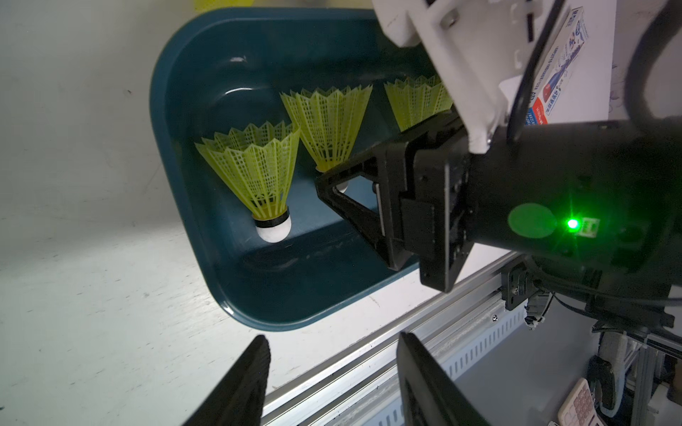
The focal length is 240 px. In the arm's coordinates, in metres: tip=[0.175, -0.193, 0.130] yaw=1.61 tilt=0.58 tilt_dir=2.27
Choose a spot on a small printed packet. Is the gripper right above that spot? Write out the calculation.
Small printed packet: at (553, 74)
Where the gripper would land: (274, 260)
Gap right in the picture ≈ 0.389 m
Gap up in the picture ≈ 0.193 m
Picture right, in the arm's axes = (cos(yaw), sin(yaw)) = (cos(1.61), sin(1.61)) = (-0.039, 0.999)
Picture up, in the arm's axes = (-sin(yaw), cos(yaw)) = (-0.999, -0.039)
Move = gap right × picture right + gap up × picture up = 0.389 × (-0.039, 0.999) + 0.193 × (-0.999, -0.039) = (-0.208, 0.381) m
New position = tip + move = (0.175, -0.193) + (-0.208, 0.381) = (-0.033, 0.188) m
Distance to move = √((-0.208)² + 0.381²) = 0.434 m
Lined up (within 0.02 m)? 0.434 ≥ 0.02, so no
